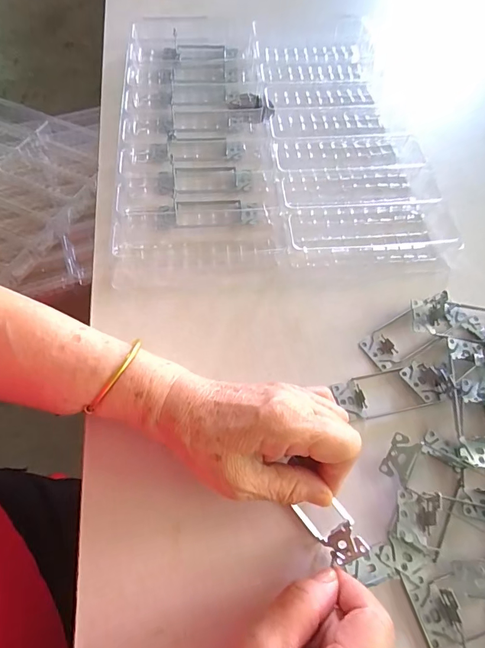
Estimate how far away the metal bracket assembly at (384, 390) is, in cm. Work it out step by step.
Edges: (338, 404), (448, 375)
Real span ≈ 9.4 cm
Span in pixels = √((448 − 338)² + (404 − 375)²) = 114 px
Focal length ≈ 390 px
Distance from the camera = focal length × real span ÷ span in pixels = 390 × 9.4 ÷ 114 = 32.2 cm
